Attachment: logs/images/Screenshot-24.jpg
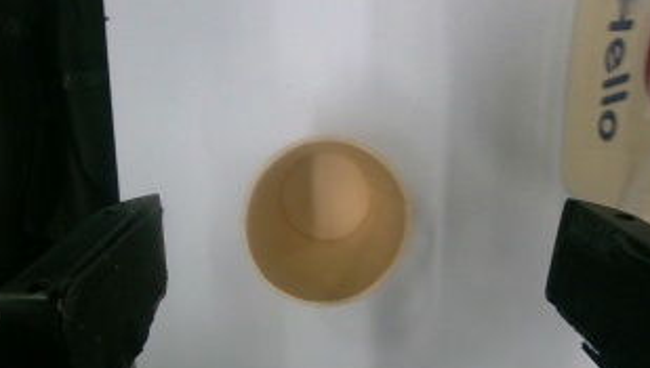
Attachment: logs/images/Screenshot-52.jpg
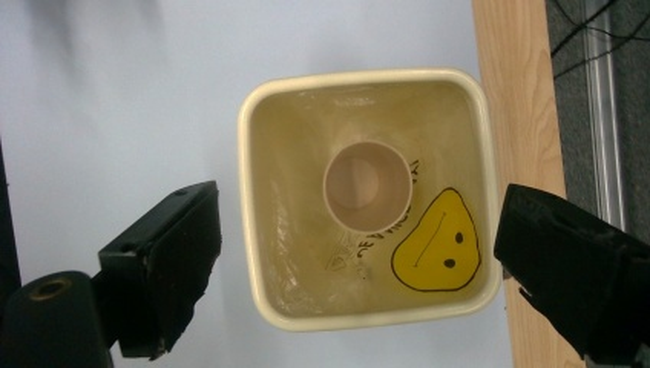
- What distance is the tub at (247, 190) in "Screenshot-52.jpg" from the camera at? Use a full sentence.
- The distance between the lens and the tub at (247, 190) in "Screenshot-52.jpg" is 20.4 cm.
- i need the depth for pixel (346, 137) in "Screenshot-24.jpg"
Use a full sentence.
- The depth of pixel (346, 137) in "Screenshot-24.jpg" is 27.4 cm.
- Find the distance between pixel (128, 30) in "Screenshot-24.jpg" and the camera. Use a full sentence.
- The distance from the camera to pixel (128, 30) in "Screenshot-24.jpg" is 26.6 cm.
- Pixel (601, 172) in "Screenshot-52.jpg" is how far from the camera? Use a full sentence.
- Along the camera's viewing axis, pixel (601, 172) in "Screenshot-52.jpg" is 102.9 cm out.
